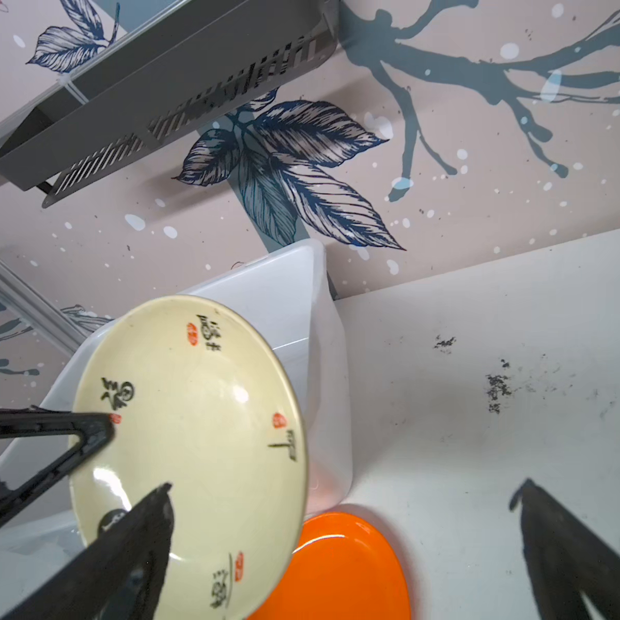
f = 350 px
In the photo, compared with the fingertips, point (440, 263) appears higher.
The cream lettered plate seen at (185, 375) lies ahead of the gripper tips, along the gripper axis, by 9.3 cm.
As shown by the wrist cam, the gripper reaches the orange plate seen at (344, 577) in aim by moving down.
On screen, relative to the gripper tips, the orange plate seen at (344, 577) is lower.
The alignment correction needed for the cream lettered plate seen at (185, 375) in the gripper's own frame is 8.6 cm to the left and 3.0 cm down.
